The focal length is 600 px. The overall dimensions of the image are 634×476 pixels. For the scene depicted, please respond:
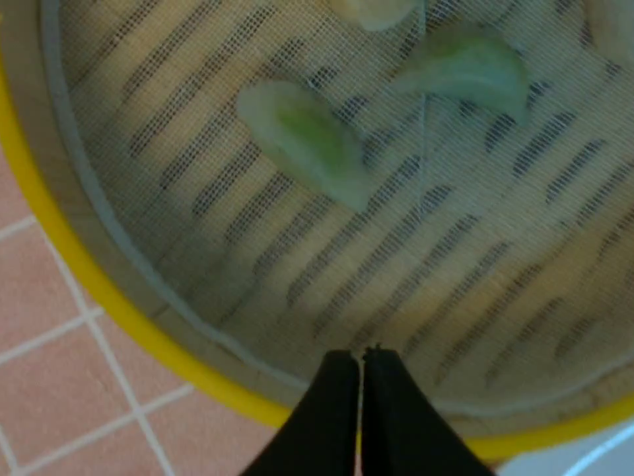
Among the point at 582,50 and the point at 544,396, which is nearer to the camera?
the point at 544,396

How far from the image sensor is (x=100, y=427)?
0.22 m

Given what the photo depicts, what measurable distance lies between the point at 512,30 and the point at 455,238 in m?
0.07

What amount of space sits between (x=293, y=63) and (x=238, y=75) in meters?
0.02

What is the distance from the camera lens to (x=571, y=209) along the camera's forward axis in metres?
0.20

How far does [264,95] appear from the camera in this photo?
19.7 cm

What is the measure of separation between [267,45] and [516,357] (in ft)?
0.44

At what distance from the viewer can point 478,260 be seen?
202 millimetres

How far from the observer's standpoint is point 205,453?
0.734 feet

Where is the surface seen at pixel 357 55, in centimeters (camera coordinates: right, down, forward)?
(1.4, -6.1, 20.0)

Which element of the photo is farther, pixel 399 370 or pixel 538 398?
pixel 538 398

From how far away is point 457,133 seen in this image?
202mm

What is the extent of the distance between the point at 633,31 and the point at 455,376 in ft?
0.44

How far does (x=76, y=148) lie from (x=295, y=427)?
135 millimetres

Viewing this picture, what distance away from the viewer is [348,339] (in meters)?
0.20

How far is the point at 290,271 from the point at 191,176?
1.75 inches

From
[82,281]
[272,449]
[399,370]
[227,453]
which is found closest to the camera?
[272,449]

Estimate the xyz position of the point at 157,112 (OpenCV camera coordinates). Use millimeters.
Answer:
(-51, -40, 195)

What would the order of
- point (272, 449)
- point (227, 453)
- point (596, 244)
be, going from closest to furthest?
1. point (272, 449)
2. point (596, 244)
3. point (227, 453)

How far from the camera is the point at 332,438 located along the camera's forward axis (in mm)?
82

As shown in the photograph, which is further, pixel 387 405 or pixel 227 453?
pixel 227 453

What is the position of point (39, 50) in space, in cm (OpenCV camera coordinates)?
(-8.1, -5.5, 18.0)

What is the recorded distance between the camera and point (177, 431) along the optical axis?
0.22 m
